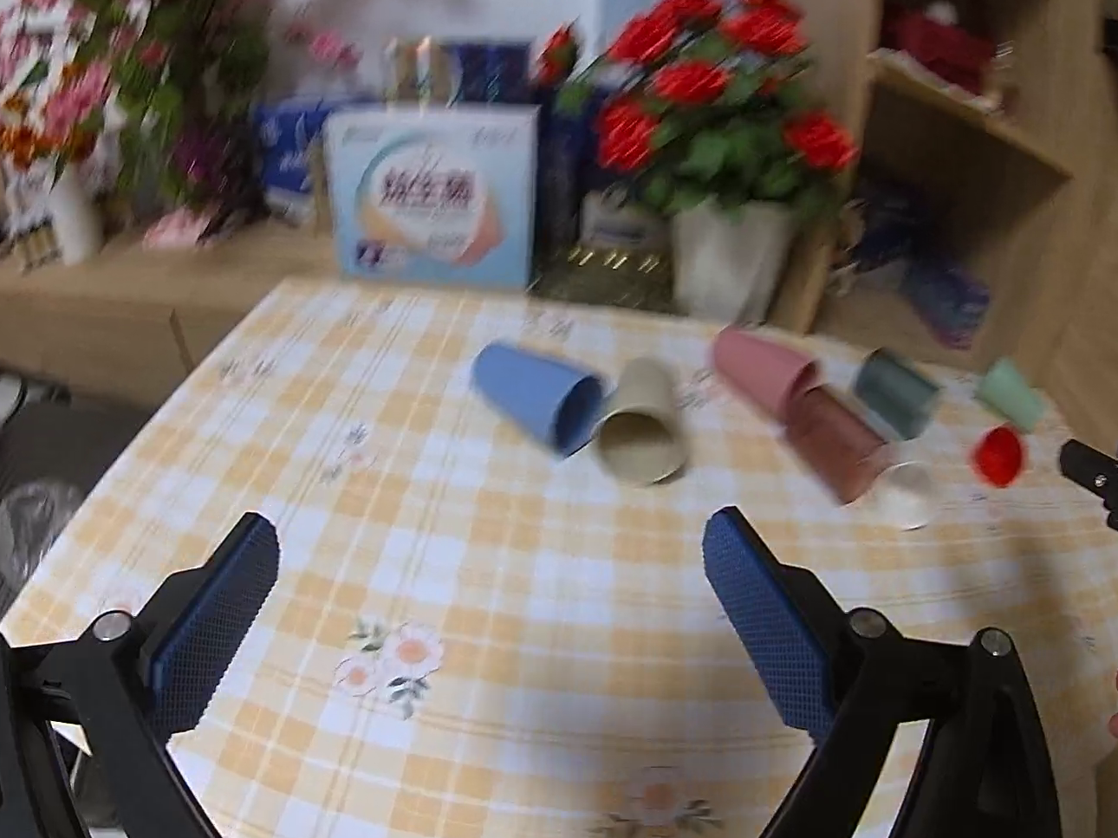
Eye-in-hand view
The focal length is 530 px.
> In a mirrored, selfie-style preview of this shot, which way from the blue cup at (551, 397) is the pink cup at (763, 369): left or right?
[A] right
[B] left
[B] left
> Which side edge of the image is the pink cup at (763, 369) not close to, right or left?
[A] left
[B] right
[A] left
